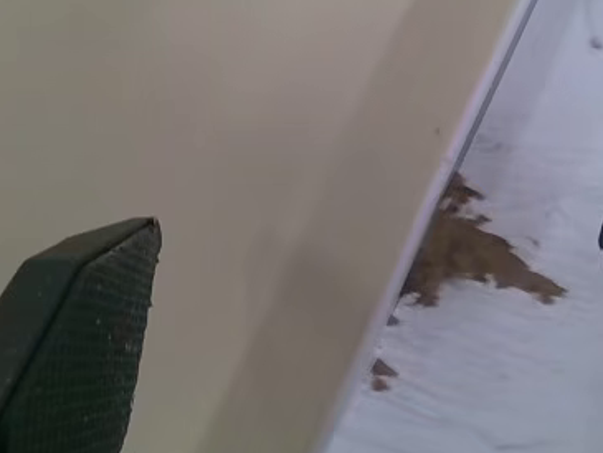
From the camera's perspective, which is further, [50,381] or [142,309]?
[142,309]

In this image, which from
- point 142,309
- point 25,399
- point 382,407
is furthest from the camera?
point 382,407

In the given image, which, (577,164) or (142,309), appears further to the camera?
(577,164)

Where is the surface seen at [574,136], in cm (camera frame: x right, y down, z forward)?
(6.7, -2.2, 15.6)

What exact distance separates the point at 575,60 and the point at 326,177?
0.245 ft

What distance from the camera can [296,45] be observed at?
0.489 ft

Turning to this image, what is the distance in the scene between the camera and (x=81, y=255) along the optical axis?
0.08m

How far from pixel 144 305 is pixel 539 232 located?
0.312 ft

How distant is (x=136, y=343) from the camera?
9.4 centimetres

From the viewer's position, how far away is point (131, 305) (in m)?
0.09

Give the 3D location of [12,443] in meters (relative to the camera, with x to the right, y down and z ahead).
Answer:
(-0.026, 0.019, 0.060)

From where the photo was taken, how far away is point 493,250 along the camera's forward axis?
5.81 inches

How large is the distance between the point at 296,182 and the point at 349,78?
0.03m

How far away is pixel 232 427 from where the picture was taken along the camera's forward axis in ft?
0.42

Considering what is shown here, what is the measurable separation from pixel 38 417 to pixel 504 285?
109mm

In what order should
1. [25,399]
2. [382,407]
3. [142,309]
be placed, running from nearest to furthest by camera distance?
[25,399]
[142,309]
[382,407]

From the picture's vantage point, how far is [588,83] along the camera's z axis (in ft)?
0.53

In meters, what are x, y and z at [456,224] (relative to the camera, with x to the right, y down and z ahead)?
(0.035, -0.001, 0.147)

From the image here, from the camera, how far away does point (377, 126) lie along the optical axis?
14.4 cm

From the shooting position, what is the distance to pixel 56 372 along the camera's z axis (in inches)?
2.66

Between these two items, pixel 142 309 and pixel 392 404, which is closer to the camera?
pixel 142 309

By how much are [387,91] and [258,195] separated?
38 millimetres
